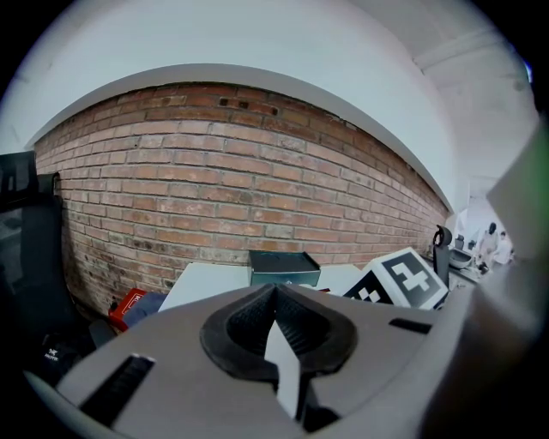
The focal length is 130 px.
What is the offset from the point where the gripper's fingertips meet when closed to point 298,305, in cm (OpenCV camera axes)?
(0.8, 0.3, -3.6)

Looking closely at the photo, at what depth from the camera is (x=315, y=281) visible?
42.7 cm

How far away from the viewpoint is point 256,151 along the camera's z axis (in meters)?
0.438

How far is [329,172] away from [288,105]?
0.331 m

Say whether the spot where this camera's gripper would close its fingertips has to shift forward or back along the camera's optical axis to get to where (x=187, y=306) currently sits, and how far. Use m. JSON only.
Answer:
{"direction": "back", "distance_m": 0.050}

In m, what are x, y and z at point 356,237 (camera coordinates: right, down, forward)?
(0.436, 0.099, 0.625)

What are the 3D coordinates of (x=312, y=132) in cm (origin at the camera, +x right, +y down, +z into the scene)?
(15.5, -36.0, 46.5)

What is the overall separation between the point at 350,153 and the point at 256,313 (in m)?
0.685

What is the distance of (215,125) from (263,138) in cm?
18.4

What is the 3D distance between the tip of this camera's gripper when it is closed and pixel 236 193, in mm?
401

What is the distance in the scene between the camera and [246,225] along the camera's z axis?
0.484 m

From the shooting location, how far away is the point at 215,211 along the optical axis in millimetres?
449

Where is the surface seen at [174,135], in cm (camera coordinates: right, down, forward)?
(-37.2, -31.4, 35.7)

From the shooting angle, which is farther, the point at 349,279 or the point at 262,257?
the point at 349,279

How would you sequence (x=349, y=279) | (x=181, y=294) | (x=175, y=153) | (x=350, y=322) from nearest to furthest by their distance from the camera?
(x=350, y=322) < (x=181, y=294) < (x=175, y=153) < (x=349, y=279)

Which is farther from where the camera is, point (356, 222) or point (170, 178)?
point (356, 222)

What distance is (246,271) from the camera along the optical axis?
19.22 inches

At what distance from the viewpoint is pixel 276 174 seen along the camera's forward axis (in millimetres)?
472

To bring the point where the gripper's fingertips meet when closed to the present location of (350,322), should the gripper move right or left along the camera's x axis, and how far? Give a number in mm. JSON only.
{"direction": "right", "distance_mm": 29}

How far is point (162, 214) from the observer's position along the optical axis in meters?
0.405

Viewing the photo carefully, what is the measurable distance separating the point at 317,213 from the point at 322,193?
9.1 cm

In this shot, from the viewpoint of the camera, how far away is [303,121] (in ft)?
1.465

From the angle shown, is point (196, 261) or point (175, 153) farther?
point (196, 261)

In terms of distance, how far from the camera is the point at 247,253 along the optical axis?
0.507 metres

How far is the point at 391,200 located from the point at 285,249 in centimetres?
73.6

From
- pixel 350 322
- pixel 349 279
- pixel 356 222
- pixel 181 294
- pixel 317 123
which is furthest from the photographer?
pixel 356 222

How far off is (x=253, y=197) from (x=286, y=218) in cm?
15.4
